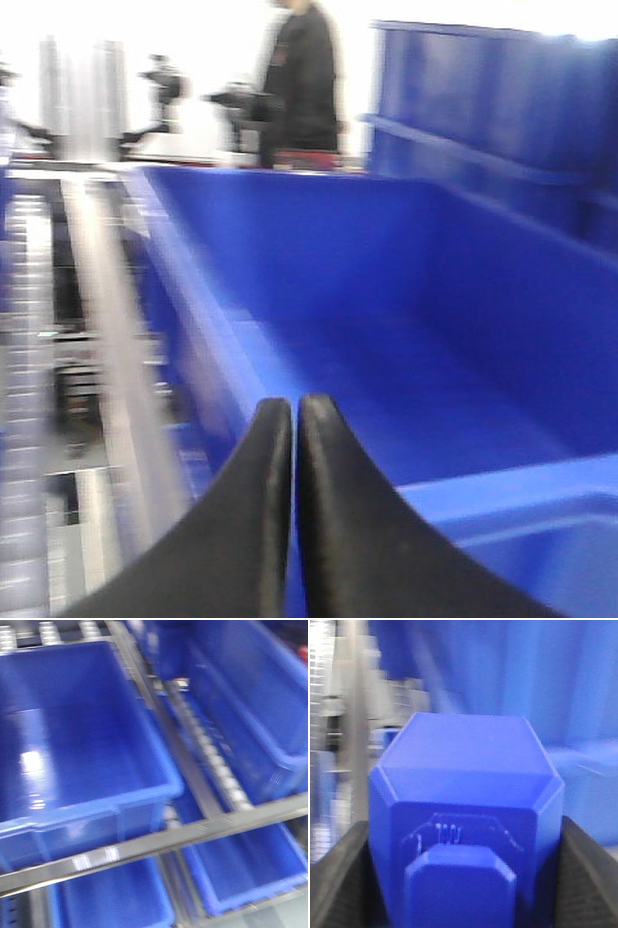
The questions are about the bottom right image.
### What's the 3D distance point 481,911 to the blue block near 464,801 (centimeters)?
2.5 cm

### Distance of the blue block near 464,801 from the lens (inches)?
3.7 in

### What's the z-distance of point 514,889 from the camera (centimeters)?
9.8 cm

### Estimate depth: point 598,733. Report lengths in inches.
16.1 in

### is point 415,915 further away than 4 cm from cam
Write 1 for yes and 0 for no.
1

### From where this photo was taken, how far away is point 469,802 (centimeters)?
9.3 cm

